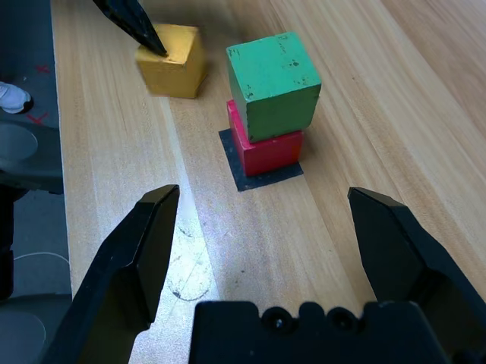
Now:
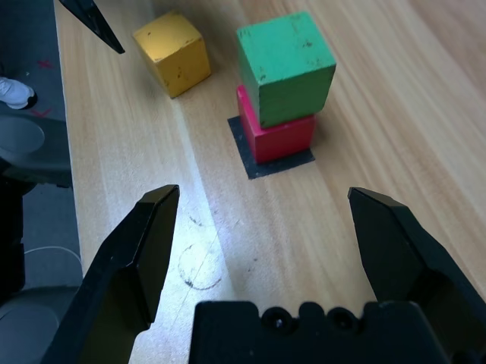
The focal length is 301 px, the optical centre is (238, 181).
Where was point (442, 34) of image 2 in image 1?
[427, 53]
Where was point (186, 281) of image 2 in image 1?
[174, 292]
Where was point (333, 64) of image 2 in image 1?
[319, 84]
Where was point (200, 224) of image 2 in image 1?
[189, 235]
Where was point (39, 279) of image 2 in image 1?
[29, 286]
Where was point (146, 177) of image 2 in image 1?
[137, 188]
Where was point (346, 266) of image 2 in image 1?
[332, 279]
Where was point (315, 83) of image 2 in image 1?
[301, 101]
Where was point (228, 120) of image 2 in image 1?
[219, 132]
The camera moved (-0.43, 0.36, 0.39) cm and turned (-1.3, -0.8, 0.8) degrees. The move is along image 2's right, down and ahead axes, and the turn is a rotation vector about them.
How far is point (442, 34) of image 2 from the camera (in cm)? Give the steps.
Same point in image 1: (427, 53)
Lens distortion: small
Corrected for the turn = (427, 53) rotated by (1.3, 0.8, -0.8) degrees = (433, 41)
Shift in x = 433 − 442 = -9 px, too small to triangulate
Estimated depth ≈ 25.0 cm
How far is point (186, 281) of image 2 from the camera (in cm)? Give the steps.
Same point in image 1: (174, 292)
Lens distortion: small
Corrected for the turn = (174, 292) rotated by (1.3, 0.8, -0.8) degrees = (180, 285)
Shift in x = 180 − 186 = -6 px, too small to triangulate
Estimated depth ≈ 18.7 cm
